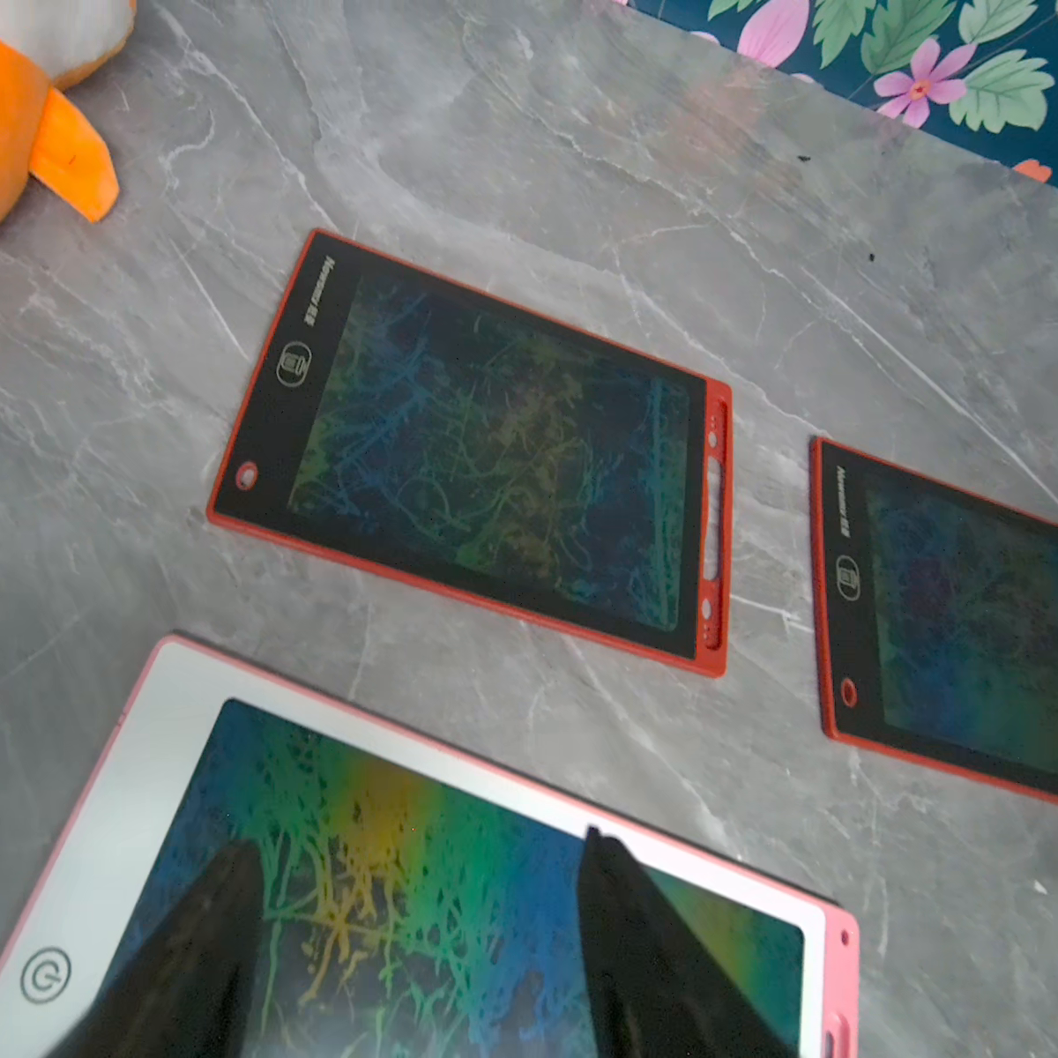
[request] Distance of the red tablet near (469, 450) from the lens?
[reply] 10 inches
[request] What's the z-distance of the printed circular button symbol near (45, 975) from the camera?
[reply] 7 inches
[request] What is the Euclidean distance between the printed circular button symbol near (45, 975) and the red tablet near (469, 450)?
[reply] 9 inches
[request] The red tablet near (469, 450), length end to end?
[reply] 9 inches
